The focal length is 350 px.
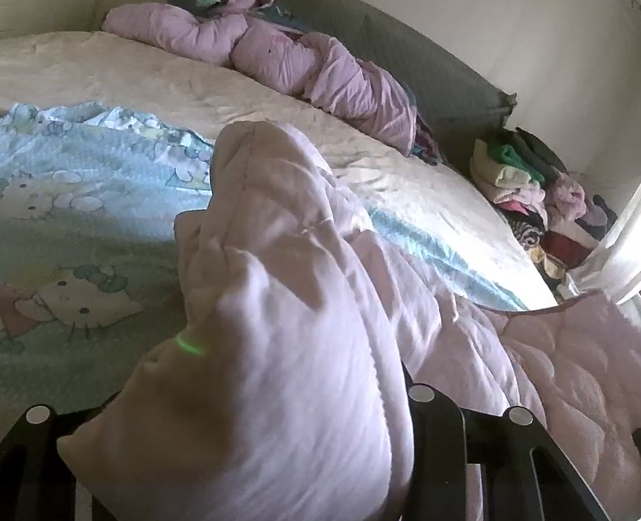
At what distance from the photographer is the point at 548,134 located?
193.8 centimetres

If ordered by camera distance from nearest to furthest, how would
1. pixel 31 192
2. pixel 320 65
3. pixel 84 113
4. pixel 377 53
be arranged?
pixel 31 192
pixel 84 113
pixel 320 65
pixel 377 53

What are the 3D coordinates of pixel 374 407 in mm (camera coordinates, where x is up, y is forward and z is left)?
(-31, 69, -12)

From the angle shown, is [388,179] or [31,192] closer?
[31,192]

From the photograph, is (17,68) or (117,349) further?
(17,68)

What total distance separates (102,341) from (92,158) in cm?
24.8

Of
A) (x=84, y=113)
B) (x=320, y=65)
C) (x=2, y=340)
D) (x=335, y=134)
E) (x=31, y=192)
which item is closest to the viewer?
(x=2, y=340)

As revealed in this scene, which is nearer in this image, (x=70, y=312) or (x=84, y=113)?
(x=70, y=312)

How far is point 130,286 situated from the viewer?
237mm

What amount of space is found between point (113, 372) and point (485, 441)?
0.662 ft

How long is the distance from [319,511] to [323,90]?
1.30 metres

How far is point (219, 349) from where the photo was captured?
0.06 meters

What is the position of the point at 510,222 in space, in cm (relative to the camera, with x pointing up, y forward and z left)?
(18.0, 156.3, -97.3)

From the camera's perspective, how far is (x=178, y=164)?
0.39 m

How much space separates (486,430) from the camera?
0.08 m

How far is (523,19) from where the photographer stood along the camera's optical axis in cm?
155.3

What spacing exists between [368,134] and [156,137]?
38.40 inches

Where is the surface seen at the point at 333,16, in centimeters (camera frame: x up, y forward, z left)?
(132.5, 155.4, -11.2)

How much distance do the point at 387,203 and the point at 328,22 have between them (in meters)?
1.45

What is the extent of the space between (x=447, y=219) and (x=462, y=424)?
0.90 meters

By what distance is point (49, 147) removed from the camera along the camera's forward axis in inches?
11.51

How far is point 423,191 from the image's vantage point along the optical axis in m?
1.00

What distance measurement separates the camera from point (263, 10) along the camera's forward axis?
120.3 cm
